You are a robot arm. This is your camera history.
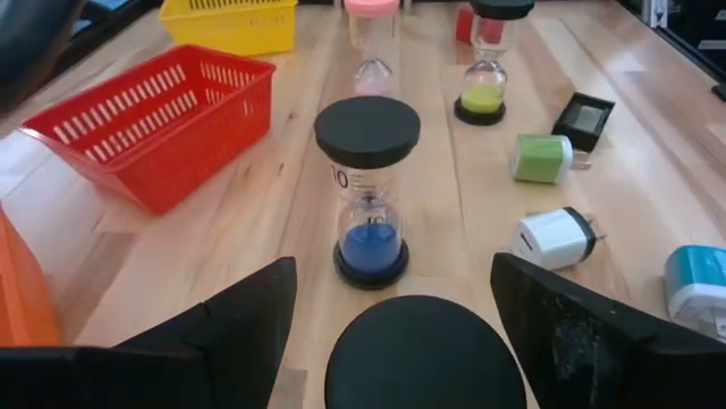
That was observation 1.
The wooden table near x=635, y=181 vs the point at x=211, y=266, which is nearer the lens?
the point at x=211, y=266
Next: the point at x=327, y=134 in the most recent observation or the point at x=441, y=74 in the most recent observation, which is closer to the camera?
the point at x=327, y=134 in the most recent observation
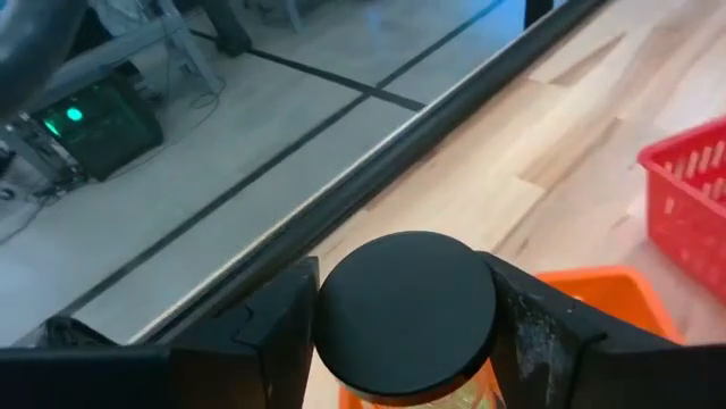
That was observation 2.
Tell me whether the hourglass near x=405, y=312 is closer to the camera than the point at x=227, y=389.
no
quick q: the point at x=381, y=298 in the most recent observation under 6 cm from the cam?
no
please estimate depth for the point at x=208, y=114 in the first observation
25.0 cm
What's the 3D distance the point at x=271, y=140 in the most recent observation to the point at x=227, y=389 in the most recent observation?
212.6 cm
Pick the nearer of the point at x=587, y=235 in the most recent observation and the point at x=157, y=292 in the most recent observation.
the point at x=587, y=235 in the most recent observation
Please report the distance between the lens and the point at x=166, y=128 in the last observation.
254.3 cm
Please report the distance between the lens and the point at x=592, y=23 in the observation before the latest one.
48.1 cm
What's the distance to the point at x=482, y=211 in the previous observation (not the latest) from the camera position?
25.6 cm
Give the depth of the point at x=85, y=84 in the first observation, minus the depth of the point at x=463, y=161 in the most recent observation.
13.1 cm
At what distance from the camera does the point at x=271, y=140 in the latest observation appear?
207.3 cm
